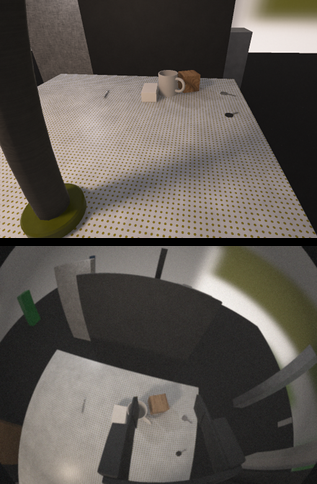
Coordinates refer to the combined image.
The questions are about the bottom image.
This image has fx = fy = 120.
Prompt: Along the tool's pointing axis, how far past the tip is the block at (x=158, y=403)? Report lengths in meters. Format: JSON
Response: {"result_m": 0.211}

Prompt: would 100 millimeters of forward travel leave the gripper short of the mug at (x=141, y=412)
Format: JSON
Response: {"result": true}

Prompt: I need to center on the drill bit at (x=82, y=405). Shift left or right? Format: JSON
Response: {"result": "left"}

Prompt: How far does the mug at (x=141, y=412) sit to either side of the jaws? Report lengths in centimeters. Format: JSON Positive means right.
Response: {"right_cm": -7.5}

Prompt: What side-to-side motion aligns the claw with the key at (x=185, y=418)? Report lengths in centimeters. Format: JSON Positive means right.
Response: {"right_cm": 10.7}

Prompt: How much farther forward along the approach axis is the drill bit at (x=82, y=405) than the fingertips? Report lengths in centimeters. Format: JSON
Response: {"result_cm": 18.3}

